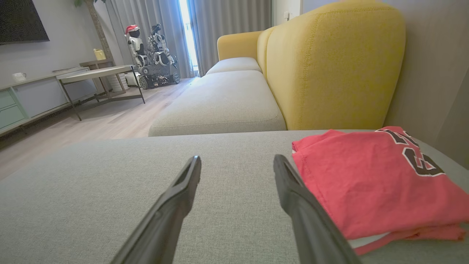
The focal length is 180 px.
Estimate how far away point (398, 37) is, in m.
0.47
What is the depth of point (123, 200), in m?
0.31
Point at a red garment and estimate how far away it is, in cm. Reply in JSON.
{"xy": [383, 191], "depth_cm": 21.1}
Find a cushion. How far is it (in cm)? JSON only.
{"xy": [227, 105], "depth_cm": 76.7}
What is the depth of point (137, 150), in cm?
46.5
